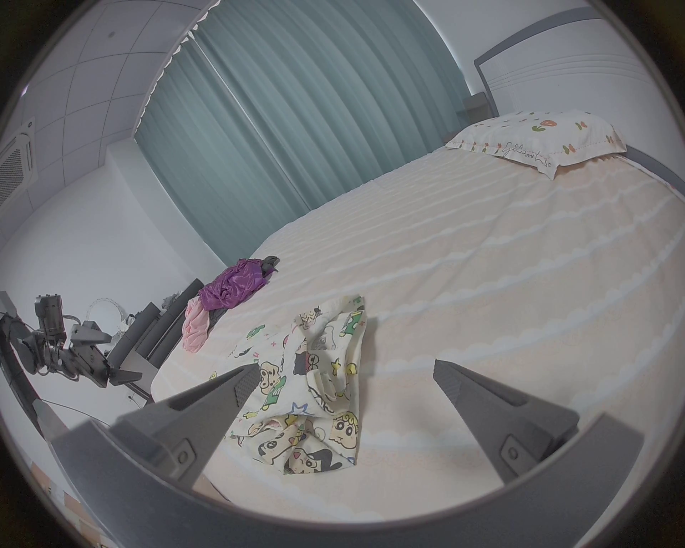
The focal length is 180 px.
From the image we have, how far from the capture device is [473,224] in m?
0.278

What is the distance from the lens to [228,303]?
62.1cm

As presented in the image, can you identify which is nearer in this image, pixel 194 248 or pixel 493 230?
pixel 493 230

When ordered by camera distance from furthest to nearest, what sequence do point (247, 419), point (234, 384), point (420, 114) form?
point (420, 114)
point (247, 419)
point (234, 384)

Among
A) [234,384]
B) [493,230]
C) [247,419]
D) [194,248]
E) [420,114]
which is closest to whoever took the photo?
[234,384]

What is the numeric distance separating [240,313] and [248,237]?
1771 mm

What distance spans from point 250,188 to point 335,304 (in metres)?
1.870

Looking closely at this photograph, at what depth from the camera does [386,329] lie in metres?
0.231

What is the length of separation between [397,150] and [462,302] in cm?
145.8

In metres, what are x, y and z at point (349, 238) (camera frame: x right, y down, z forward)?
(0.019, -0.105, 0.531)

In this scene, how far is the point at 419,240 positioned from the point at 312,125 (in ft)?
4.806

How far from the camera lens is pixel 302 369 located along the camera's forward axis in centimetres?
16.3

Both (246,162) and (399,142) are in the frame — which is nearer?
(399,142)

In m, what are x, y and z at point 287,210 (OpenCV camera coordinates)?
(-0.540, -0.625, 1.719)

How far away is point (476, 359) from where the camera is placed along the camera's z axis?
0.466ft

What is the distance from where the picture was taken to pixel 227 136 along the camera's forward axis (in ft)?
4.295

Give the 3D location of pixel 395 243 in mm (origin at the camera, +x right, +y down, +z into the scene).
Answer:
(110, -65, 373)

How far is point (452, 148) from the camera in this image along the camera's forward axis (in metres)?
0.754

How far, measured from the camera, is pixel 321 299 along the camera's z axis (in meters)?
0.360

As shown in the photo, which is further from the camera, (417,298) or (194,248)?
(194,248)

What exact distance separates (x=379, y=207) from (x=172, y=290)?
283.0 centimetres

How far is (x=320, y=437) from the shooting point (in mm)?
147

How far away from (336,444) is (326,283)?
0.299 m
